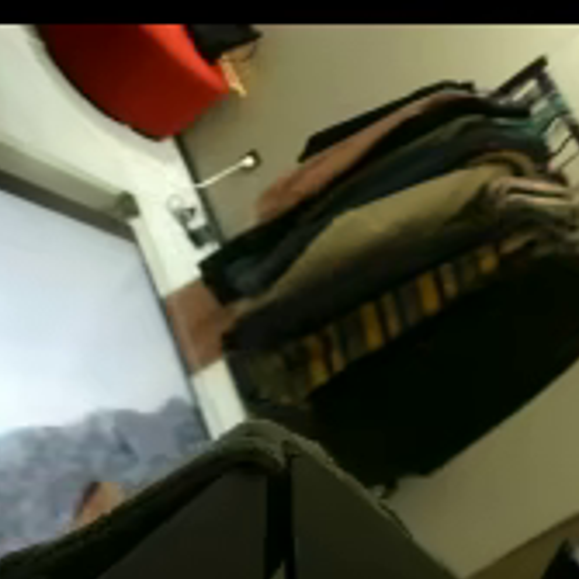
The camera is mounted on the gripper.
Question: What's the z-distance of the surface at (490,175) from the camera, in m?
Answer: 1.41 meters

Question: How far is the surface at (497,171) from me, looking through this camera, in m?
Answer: 1.42 meters

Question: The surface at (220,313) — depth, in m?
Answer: 1.55 meters

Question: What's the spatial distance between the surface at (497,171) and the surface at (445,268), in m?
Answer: 0.18 meters

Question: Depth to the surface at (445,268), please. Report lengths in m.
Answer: 1.41 meters

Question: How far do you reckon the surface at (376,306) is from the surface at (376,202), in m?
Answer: 0.18 meters

